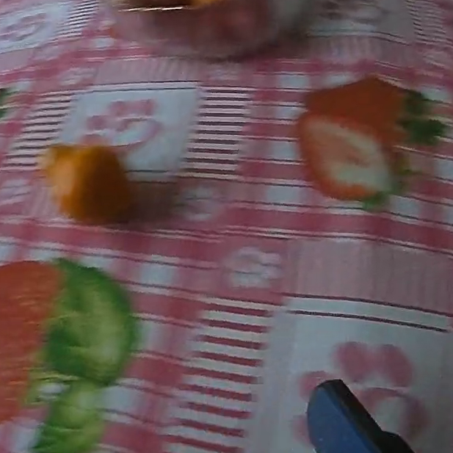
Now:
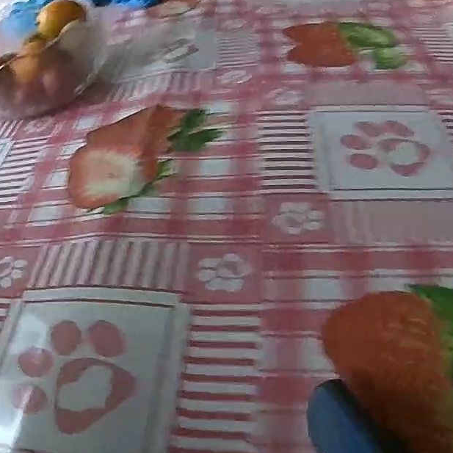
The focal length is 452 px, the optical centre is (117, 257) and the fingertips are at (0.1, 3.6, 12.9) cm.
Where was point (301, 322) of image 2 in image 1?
out of view
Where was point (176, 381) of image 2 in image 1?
out of view
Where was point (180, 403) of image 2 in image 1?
out of view
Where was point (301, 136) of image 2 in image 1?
out of view
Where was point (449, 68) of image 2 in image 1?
out of view
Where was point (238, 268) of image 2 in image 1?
out of view
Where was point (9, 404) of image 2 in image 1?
[299, 439]
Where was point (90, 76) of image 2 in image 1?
[282, 23]
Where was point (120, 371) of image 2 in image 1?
[415, 404]
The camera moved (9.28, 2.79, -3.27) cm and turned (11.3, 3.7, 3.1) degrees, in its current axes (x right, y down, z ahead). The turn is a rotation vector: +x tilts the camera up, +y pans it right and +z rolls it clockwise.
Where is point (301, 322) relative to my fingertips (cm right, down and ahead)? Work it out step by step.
In image 1: out of view, so can't triangulate
Depth ≈ 14.2 cm
Right of the camera ≈ 6.2 cm
Down from the camera ≈ 2.2 cm
From the fingertips = (right, down, depth) − fingertips = (6.2, 2.2, 14.2) − (0.1, 3.6, 12.9) = (6.1, -1.4, 1.3) cm
Between the fingers? no
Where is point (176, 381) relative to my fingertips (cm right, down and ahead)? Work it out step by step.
In image 1: out of view, so can't triangulate
Depth ≈ 14.2 cm
Right of the camera = (x − centre x) × depth / focal length = (176 − 117) × 14.2 / 452 = 1.9 cm
Down from the camera = (y − centre y) × depth / focal length = (381 − 257) × 14.2 / 452 = 3.9 cm
From the fingertips = (right, down, depth) − fingertips = (1.9, 3.9, 14.2) − (0.1, 3.6, 12.9) = (1.8, 0.3, 1.3) cm
Between the fingers? maybe
